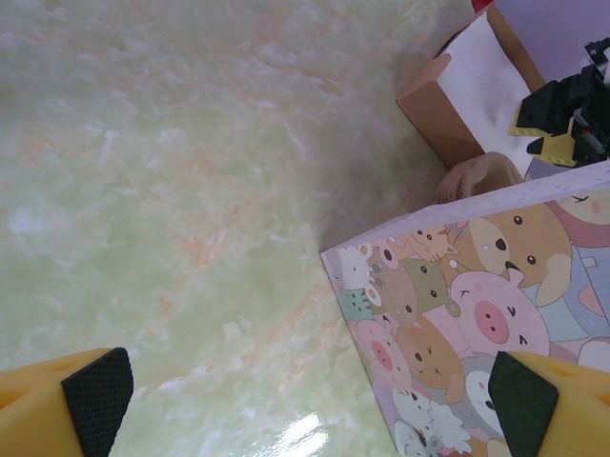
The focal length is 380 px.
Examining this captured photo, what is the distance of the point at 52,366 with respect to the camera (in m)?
0.08

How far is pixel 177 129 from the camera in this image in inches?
12.25

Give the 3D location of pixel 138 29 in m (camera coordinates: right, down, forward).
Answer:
(-0.139, -0.166, 0.310)

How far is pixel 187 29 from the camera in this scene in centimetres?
33.2

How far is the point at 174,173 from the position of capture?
30.4 centimetres

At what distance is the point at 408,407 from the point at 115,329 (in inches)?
9.73

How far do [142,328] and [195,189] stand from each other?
0.12 m

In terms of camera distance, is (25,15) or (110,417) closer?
(110,417)

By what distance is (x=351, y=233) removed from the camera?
0.38m

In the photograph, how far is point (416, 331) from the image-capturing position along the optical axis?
0.28 meters

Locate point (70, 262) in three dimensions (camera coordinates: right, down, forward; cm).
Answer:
(-16.2, 2.4, 25.6)

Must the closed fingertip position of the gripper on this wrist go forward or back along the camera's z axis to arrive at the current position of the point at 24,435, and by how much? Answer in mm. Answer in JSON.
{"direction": "back", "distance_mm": 34}

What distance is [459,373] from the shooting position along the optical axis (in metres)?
0.26

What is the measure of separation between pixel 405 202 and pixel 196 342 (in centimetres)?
27.0

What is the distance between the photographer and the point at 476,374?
246mm

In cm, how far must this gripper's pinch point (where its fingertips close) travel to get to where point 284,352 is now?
24.1

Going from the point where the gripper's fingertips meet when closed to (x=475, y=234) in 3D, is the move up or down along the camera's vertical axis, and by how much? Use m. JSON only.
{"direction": "up", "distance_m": 0.026}

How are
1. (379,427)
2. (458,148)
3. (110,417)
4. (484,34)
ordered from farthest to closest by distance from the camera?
1. (484,34)
2. (458,148)
3. (379,427)
4. (110,417)

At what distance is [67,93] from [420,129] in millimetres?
367

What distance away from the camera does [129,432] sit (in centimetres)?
25.5

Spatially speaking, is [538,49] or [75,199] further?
[538,49]

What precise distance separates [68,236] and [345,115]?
28.6 cm

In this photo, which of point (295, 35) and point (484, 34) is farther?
point (484, 34)

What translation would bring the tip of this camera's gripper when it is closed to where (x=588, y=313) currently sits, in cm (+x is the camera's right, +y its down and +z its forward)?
(13.5, 1.1, 8.3)

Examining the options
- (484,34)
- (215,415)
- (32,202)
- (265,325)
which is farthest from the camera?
(484,34)

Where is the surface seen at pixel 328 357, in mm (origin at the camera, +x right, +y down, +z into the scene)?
(21, 119, 343)

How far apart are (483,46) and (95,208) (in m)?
0.52
